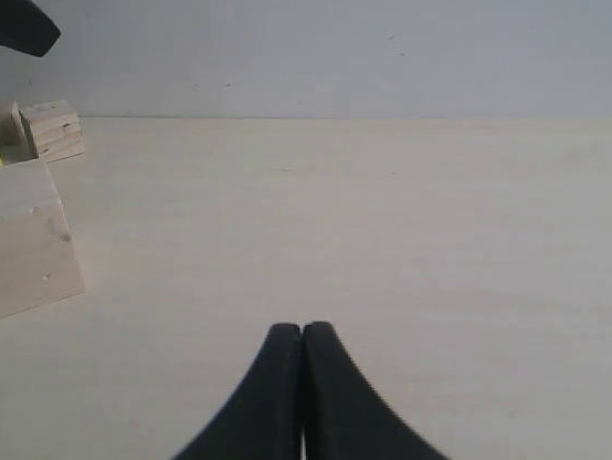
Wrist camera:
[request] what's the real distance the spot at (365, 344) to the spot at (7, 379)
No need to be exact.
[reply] Approximately 23 cm
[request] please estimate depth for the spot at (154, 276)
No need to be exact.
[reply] Approximately 42 cm
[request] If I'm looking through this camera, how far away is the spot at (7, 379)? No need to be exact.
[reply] Approximately 34 cm
